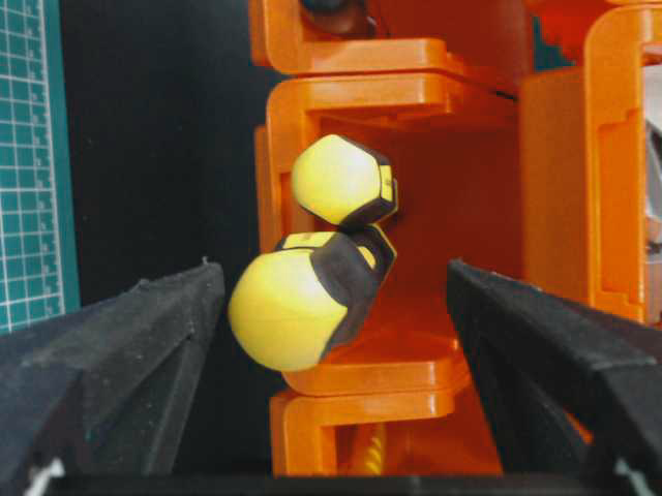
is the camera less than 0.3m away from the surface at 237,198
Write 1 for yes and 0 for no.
0

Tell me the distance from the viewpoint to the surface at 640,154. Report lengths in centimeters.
about 17.3cm

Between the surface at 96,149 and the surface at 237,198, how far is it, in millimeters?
about 117mm

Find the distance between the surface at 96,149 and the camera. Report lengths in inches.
about 13.1in

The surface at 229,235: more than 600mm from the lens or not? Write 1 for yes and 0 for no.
0

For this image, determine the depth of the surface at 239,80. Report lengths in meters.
about 0.439m

